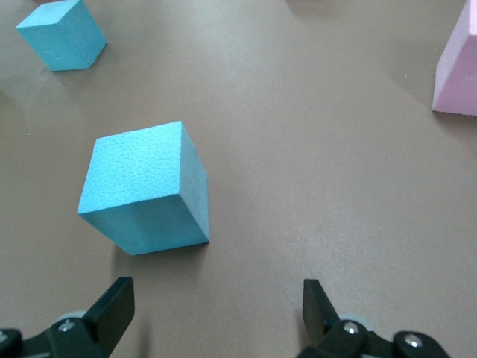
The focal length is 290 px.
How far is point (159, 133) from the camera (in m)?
0.188
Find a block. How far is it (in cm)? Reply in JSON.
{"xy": [144, 195], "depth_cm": 16.1}
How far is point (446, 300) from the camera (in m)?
0.161
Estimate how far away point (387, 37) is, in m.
0.304
